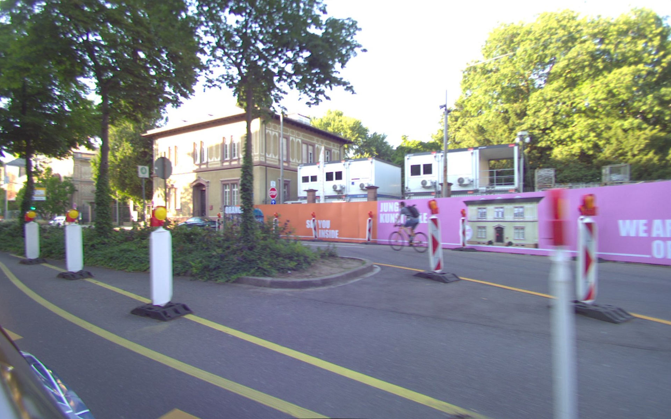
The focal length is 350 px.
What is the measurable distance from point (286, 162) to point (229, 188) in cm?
590

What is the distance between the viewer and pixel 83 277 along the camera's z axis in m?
7.76

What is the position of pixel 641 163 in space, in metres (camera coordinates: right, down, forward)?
(24.53, -3.45, 27.53)

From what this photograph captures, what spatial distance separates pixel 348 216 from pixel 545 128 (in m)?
24.3

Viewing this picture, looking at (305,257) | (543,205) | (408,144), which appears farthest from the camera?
(408,144)

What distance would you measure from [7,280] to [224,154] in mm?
26995

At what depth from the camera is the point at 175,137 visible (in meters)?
37.8

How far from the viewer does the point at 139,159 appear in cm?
4092

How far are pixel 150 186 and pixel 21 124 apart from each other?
29.6 metres

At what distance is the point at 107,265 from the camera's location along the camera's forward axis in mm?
9304

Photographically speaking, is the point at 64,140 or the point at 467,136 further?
the point at 467,136

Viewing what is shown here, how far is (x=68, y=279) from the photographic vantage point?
7611mm

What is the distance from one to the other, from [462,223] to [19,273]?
13.4 metres

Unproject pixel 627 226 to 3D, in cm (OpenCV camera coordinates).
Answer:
(768, 45, 900)

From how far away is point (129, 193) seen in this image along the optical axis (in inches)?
1589

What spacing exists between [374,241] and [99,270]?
10896mm

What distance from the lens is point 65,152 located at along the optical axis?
14.2 metres

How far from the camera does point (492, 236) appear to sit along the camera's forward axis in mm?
12200

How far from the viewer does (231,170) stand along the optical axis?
3290 cm

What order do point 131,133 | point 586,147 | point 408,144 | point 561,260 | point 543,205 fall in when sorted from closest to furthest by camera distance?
point 561,260
point 543,205
point 586,147
point 408,144
point 131,133

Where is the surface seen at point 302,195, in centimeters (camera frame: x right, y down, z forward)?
(-244, -108, 3045)

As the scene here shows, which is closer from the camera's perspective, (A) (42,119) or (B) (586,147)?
(A) (42,119)

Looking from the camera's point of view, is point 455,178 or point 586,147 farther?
point 586,147
